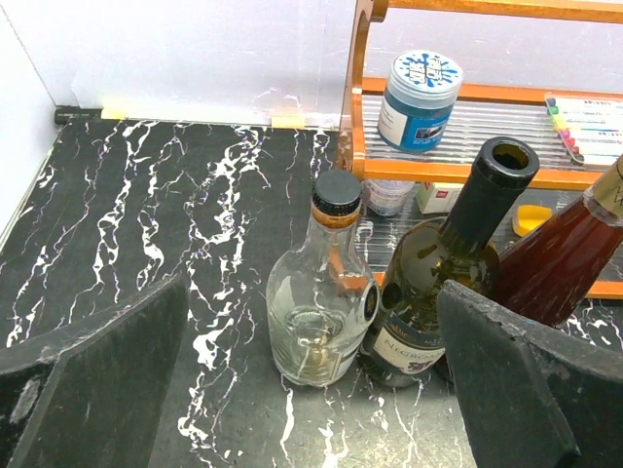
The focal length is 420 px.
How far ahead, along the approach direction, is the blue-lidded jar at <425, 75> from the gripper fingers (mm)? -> 256 millimetres
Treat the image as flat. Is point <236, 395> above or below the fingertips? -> below
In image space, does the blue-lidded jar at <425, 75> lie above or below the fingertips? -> above
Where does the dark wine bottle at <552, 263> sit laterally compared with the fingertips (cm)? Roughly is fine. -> 16 centimetres right
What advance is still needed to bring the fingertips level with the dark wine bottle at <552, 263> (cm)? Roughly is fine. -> 8 centimetres
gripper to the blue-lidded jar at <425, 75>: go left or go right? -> right
